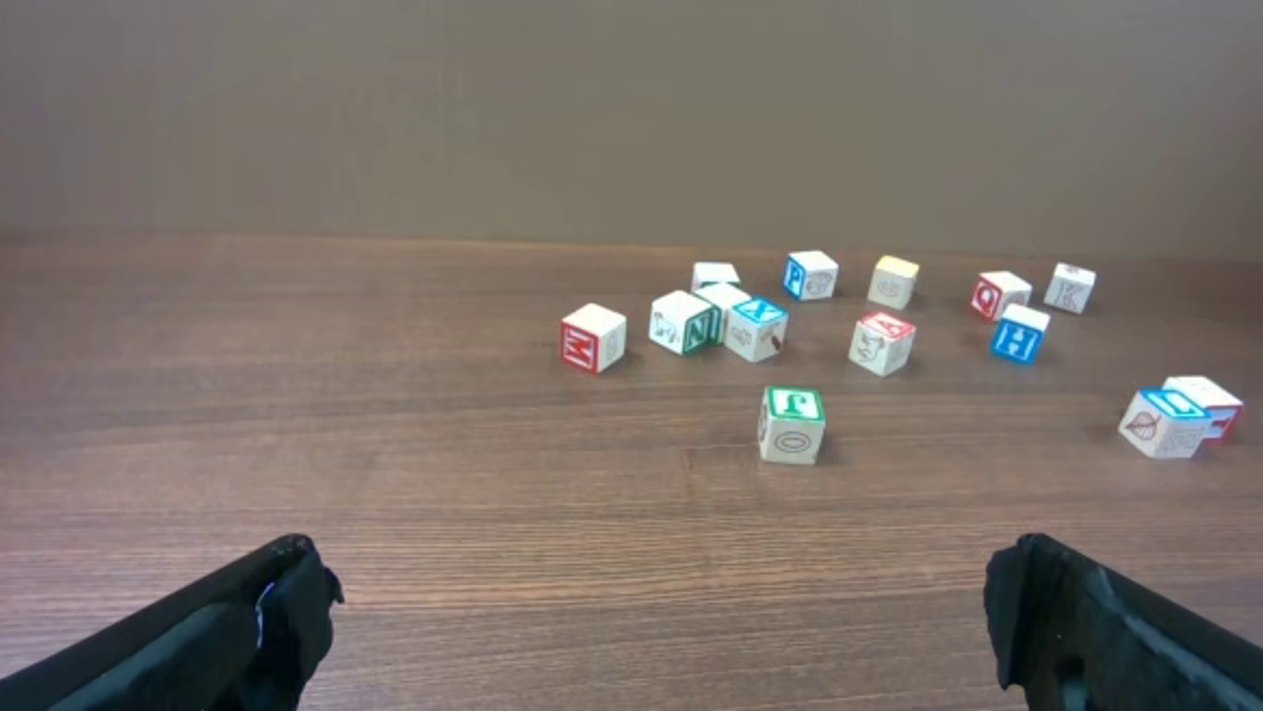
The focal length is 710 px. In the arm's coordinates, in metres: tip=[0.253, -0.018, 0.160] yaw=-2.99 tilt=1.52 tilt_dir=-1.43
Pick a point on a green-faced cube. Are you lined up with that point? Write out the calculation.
Green-faced cube: at (793, 423)
Where the gripper would land if it went straight down: below the image
Error right in the image: about 0.080 m
Error up in the image: about 0.235 m
Image right, in the arm's axes = (cos(yaw), sin(yaw)) = (cos(-2.99), sin(-2.99)) = (-0.989, -0.151)
Image up, in the arm's axes = (-sin(yaw), cos(yaw)) = (0.151, -0.989)
Move = error right * image right + error up * image up = 0.080 * (-0.989, -0.151) + 0.235 * (0.151, -0.989) = (-0.044, -0.244) m
Target = tip + move = (0.253, -0.018) + (-0.044, -0.244) = (0.209, -0.262) m
Distance to move = sqrt((-0.044)^2 + (-0.244)^2) = 0.248 m
Lined up (within 0.02 m)? 0.248 >= 0.02, so no
